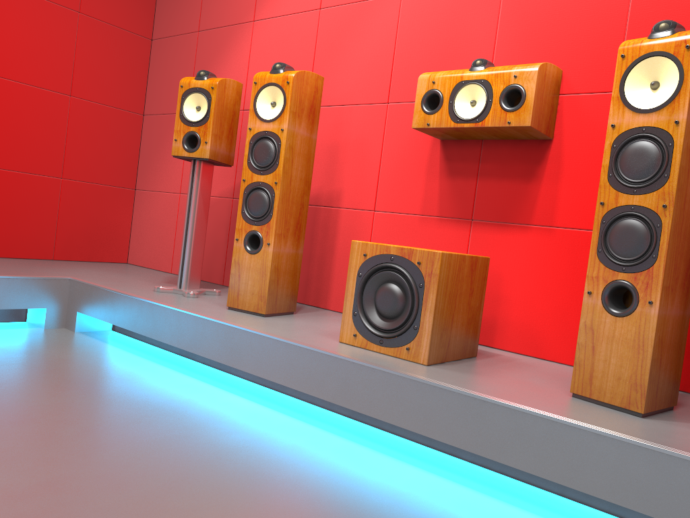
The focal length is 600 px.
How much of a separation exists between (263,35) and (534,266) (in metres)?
2.00

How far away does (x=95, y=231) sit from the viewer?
12.6 ft

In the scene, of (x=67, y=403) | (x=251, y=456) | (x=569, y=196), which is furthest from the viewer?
(x=569, y=196)

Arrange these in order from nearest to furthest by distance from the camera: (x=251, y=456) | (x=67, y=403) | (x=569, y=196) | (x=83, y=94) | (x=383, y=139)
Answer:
(x=251, y=456)
(x=67, y=403)
(x=569, y=196)
(x=383, y=139)
(x=83, y=94)

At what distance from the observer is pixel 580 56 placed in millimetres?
2221

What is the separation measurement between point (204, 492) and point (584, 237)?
1570 millimetres

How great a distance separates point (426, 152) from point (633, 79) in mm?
1081

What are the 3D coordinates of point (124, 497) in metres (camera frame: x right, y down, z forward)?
(-0.48, 0.52, 1.30)

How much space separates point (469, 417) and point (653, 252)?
642 millimetres

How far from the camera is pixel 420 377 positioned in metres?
1.68

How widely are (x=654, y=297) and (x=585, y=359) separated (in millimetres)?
254

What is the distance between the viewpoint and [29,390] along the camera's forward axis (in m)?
1.93

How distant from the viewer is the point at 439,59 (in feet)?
8.52

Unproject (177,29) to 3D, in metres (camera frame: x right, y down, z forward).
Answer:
(-1.07, -1.46, 3.81)

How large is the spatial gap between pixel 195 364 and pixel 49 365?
0.56 meters

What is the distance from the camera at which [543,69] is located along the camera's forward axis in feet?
6.94

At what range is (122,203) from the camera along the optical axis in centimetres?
396

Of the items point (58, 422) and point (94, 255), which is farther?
point (94, 255)

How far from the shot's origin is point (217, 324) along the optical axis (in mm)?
2223

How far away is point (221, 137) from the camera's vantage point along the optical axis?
2816 millimetres

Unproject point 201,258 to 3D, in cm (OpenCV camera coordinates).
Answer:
(-70, 0, 292)

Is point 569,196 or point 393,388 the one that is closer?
point 393,388
